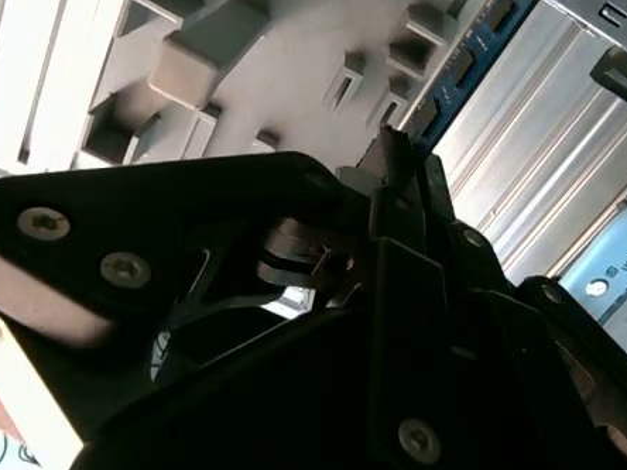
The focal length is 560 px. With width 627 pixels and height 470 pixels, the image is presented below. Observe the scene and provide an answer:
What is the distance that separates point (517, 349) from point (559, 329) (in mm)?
29

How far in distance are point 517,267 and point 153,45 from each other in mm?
342

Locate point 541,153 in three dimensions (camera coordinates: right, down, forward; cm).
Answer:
(17.7, -6.3, 41.7)

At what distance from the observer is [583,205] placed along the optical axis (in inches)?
17.21

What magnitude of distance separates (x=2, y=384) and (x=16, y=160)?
449 millimetres

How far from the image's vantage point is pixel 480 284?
4.47 inches

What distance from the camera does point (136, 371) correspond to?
0.08 meters

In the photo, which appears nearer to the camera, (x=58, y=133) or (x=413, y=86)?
(x=413, y=86)

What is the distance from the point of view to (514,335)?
92mm

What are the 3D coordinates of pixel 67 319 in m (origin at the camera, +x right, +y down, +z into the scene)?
(-0.031, 0.011, 0.075)

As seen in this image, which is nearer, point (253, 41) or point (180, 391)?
point (180, 391)

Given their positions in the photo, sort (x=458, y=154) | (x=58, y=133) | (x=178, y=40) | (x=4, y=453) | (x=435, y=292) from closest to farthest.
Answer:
(x=435, y=292) → (x=178, y=40) → (x=458, y=154) → (x=58, y=133) → (x=4, y=453)

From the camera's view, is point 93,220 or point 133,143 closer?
point 93,220

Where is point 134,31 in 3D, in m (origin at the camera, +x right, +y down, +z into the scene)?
(-0.125, -0.143, 0.398)

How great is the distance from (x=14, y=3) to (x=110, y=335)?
41.6 cm

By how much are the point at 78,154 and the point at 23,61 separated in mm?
80

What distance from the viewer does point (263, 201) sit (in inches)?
4.16

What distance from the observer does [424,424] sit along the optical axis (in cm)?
7.0

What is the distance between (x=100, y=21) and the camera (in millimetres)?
403

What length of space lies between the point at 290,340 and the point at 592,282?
41.5 centimetres

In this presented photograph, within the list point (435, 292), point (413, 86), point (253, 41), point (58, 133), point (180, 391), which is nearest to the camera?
point (180, 391)

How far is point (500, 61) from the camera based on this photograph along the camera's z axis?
1.254 ft

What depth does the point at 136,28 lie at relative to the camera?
384 mm
